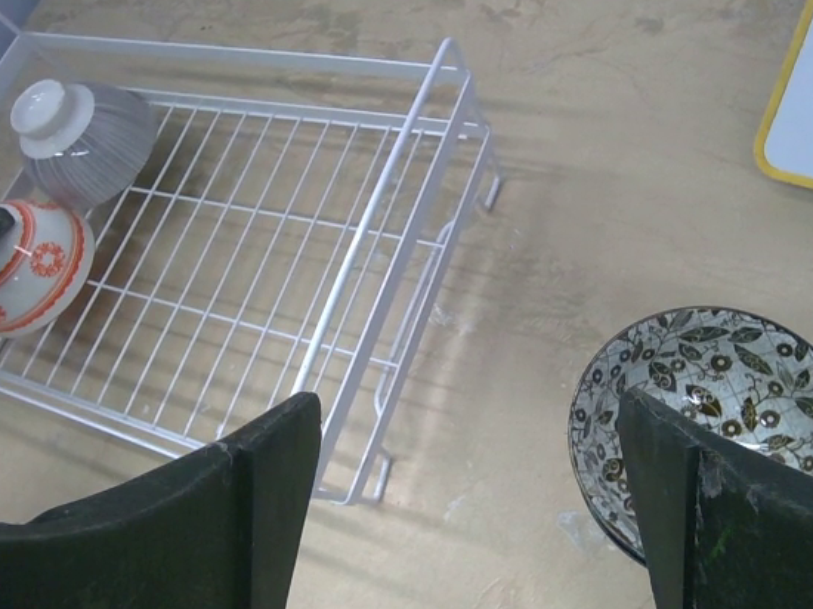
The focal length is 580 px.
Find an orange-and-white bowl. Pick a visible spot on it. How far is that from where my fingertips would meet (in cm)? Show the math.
Where the fingertips would meet: pixel (468, 402), depth ≈ 15.0 cm
Orange-and-white bowl: pixel (40, 262), depth ≈ 41.9 cm
Forward = object depth - fingertip depth = 41.9 - 15.0 = 26.9 cm
Right of the fingertips ≈ -31.5 cm
Down from the fingertips ≈ -7.3 cm
Distance = √(forward² + right² + down²) = √(26.9² + (-31.5)² + (-7.3)²) = 42.1 cm
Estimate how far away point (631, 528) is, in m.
0.24
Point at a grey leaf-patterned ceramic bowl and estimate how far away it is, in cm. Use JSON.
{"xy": [730, 368], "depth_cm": 28.0}
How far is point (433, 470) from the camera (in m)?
0.38
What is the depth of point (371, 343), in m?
0.30
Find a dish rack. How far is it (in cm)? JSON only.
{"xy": [274, 254], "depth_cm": 46.7}
